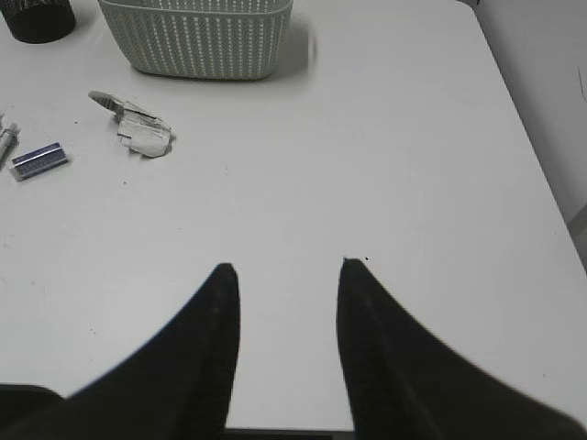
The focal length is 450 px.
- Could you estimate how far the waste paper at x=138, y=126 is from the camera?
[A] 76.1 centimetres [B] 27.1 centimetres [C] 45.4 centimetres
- [C]
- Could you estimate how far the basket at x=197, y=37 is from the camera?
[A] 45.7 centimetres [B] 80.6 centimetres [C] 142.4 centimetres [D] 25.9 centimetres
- [A]
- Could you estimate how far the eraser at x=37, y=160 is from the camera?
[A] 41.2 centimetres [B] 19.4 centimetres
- [A]
